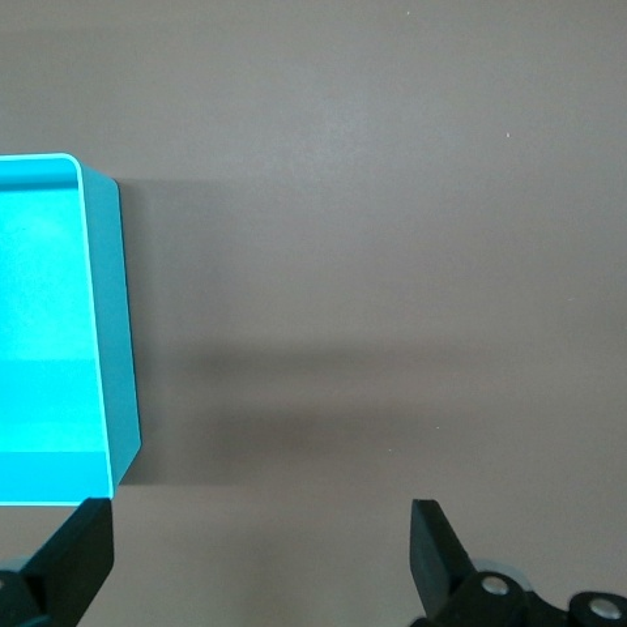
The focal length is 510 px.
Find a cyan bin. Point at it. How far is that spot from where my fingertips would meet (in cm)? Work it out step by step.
Where the fingertips would meet: pixel (264, 510), depth ≈ 16.4 cm
Cyan bin: pixel (7, 384), depth ≈ 56.8 cm
Forward = object depth - fingertip depth = 56.8 - 16.4 = 40.4 cm
Right of the fingertips ≈ -31.7 cm
Down from the fingertips ≈ 1.2 cm
Distance = √(forward² + right² + down²) = √(40.4² + (-31.7)² + 1.2²) = 51.4 cm
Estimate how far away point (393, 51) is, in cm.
48.9
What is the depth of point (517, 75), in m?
0.487
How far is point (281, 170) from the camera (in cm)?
51.3
